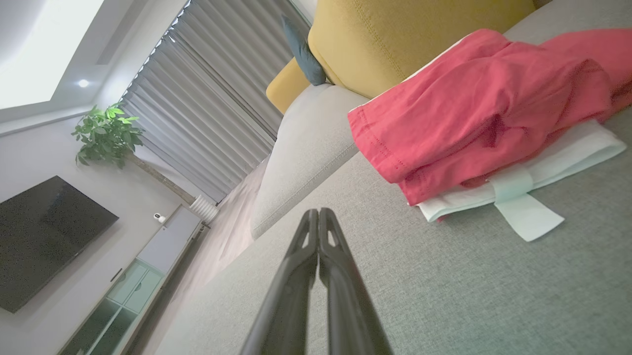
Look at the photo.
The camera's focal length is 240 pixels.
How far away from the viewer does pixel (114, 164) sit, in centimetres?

309.0

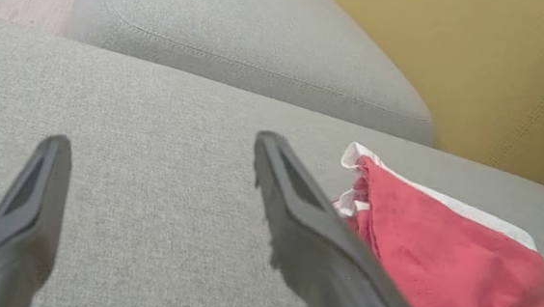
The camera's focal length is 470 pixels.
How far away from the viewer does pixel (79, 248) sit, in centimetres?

22.0

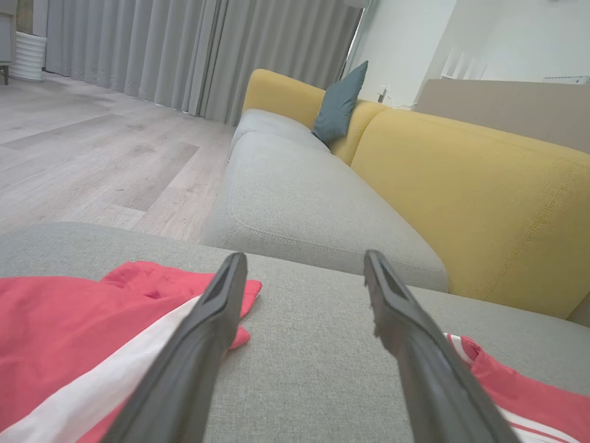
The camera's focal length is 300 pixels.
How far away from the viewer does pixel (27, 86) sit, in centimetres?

237.5

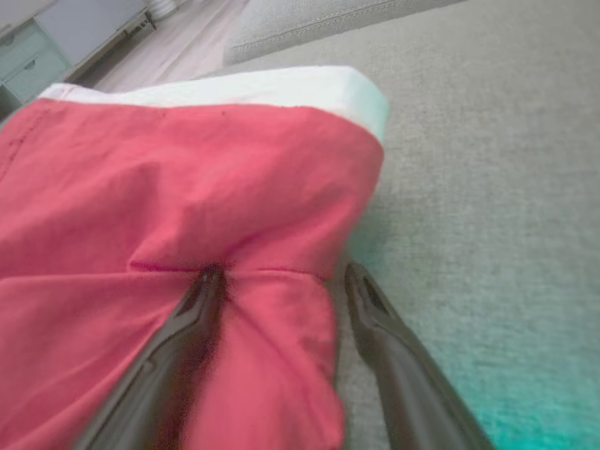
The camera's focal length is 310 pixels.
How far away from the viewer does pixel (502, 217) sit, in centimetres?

9.3

